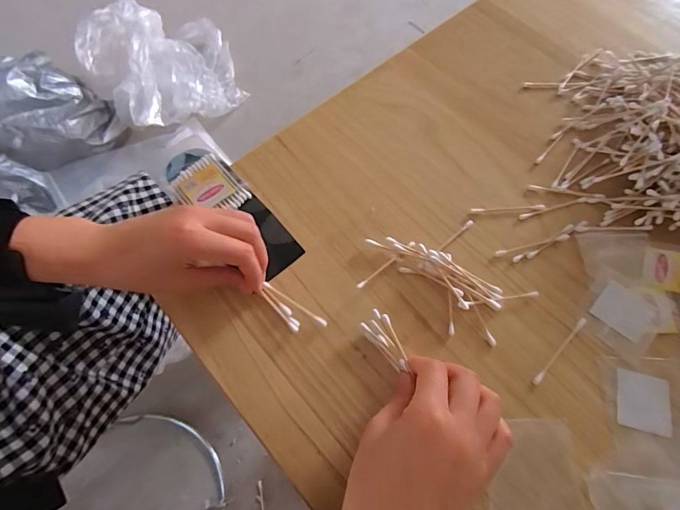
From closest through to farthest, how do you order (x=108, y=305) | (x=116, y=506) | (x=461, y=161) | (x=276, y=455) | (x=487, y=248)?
(x=276, y=455) < (x=487, y=248) < (x=461, y=161) < (x=108, y=305) < (x=116, y=506)

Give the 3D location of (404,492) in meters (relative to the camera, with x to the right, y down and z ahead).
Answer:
(0.036, 0.129, 0.210)

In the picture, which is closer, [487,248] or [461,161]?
[487,248]

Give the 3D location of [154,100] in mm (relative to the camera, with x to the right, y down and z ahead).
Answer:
(-439, -370, 981)

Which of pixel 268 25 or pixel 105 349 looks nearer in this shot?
pixel 105 349

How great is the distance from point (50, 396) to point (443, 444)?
35.8cm

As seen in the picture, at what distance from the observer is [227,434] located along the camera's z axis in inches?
28.41

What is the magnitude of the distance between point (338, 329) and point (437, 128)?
23.0cm

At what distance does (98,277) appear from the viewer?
29.4 cm

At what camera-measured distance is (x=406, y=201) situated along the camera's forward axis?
362mm

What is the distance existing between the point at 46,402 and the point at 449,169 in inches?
16.69

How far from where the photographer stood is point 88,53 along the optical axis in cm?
99.2

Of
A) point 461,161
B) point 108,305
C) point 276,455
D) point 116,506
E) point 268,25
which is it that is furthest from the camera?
point 268,25

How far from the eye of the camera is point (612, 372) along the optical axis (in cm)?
28.9

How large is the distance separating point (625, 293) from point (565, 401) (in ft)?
0.355

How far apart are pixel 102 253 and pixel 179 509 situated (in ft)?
1.880

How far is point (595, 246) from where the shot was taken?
1.075 ft

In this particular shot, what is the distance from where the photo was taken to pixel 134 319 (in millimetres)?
449

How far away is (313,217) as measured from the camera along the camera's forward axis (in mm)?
365

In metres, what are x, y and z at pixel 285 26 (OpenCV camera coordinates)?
(-0.168, -0.722, 1.256)

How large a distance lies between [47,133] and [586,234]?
1068 mm

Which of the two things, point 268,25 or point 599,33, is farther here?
point 268,25

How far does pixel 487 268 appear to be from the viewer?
1.087 ft
